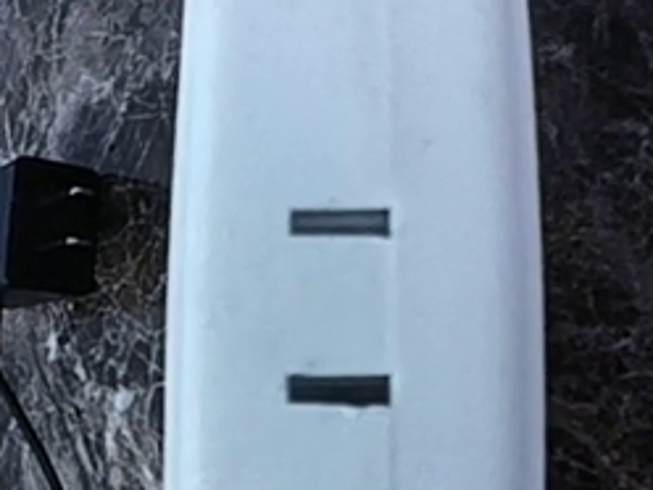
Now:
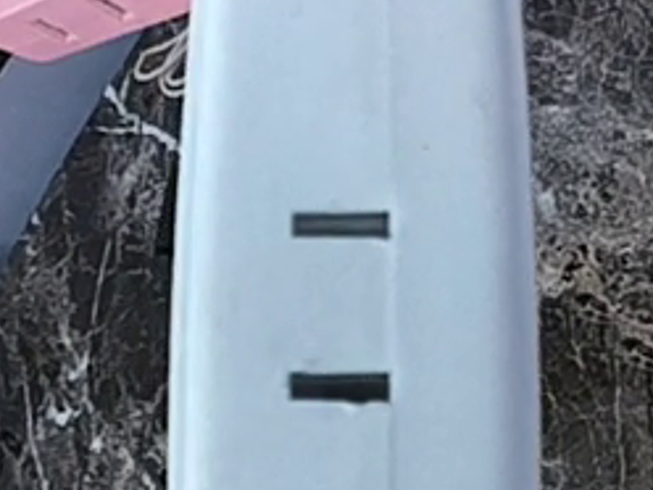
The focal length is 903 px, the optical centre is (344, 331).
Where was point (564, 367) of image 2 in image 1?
hidden
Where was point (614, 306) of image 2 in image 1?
hidden
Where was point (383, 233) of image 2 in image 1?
moved
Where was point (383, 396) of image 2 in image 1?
moved
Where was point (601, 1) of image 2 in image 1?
out of view
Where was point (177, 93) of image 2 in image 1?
out of view
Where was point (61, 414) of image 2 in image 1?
out of view
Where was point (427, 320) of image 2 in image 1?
moved
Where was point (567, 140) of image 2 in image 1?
hidden
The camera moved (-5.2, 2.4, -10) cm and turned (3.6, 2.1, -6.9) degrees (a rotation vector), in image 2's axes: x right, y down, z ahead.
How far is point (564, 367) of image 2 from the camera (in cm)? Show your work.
Same point in image 1: hidden, so can't triangulate
Estimated depth ≈ 24.2 cm
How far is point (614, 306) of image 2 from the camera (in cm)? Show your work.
Same point in image 1: hidden, so can't triangulate
Estimated depth ≈ 23.5 cm
